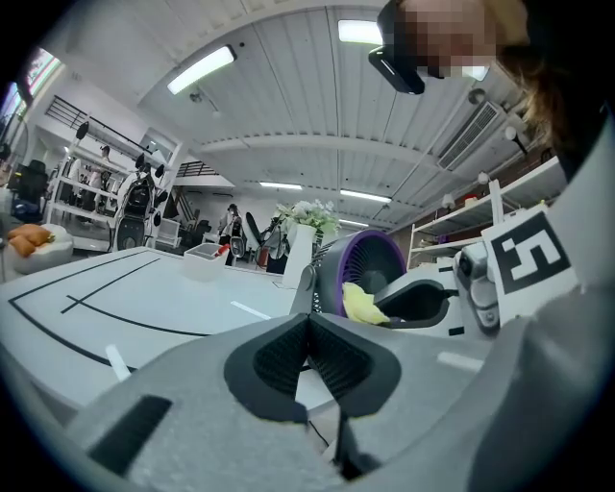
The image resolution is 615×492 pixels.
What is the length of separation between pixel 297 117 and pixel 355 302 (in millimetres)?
2793

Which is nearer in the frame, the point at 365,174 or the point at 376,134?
the point at 376,134

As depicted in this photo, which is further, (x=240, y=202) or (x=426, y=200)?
(x=240, y=202)

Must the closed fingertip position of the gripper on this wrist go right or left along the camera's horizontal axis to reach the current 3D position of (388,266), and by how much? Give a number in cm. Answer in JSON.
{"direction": "right", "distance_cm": 12.0}

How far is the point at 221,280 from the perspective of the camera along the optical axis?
0.40m

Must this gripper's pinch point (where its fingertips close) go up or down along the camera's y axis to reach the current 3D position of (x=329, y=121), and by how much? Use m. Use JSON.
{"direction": "up", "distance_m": 2.003}

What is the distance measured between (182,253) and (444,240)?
564.3cm

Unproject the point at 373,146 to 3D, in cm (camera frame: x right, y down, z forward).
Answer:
(107.7, -161.3, 204.0)

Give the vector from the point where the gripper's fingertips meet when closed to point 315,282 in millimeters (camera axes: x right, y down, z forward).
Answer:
(1, -4, 70)

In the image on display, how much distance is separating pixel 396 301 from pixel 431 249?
9.175ft

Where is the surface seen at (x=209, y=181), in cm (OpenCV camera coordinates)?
(-371.4, -232.4, 456.5)

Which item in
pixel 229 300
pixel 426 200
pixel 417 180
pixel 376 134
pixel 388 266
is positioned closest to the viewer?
pixel 388 266

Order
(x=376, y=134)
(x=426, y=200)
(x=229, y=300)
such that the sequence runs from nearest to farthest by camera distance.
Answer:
(x=229, y=300)
(x=376, y=134)
(x=426, y=200)

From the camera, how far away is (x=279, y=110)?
1.82 meters

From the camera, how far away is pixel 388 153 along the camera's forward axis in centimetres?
199.3

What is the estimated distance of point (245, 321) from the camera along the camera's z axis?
23.1 centimetres

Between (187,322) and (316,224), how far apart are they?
1.507 ft

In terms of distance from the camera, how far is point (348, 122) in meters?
1.85

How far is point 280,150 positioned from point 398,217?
455.7cm

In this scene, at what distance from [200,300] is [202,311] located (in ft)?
0.16

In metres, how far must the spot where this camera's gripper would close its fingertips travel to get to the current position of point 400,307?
0.11

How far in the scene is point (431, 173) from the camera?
89.79 inches

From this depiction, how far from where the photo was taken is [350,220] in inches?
199.69

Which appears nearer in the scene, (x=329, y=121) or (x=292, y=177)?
(x=329, y=121)

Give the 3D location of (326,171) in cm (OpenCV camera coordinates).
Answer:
(43.8, -178.2, 337.5)

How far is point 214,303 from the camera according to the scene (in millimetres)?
257

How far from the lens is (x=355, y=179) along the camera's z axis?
342.4 cm
